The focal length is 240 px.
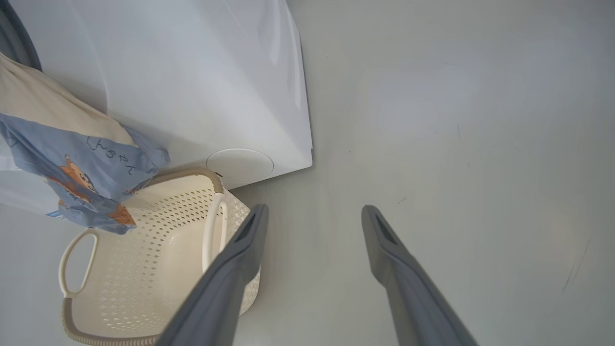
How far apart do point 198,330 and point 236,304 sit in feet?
0.055

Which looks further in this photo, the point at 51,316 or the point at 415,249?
the point at 51,316

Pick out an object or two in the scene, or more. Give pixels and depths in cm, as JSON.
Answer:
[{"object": "washing machine", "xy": [191, 87], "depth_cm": 25.1}]

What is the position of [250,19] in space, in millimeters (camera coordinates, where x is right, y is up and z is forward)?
(-73, 193, 290)

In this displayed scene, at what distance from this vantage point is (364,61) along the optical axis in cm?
50.8

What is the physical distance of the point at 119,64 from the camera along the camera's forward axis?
0.218 metres

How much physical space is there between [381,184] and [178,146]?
312 millimetres

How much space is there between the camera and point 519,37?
1.305 feet

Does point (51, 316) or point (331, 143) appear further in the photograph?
point (51, 316)

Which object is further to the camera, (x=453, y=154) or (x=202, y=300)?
(x=453, y=154)

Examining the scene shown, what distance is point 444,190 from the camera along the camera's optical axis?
1.119ft

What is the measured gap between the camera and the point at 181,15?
189 millimetres

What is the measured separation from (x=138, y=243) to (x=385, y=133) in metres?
0.512

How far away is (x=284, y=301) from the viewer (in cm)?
35.6

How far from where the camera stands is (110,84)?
235 mm

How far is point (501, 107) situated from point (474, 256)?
0.238 meters

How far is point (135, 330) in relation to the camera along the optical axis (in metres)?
0.362

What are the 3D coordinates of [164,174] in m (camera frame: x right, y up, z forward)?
(-0.234, -0.001, 0.379)
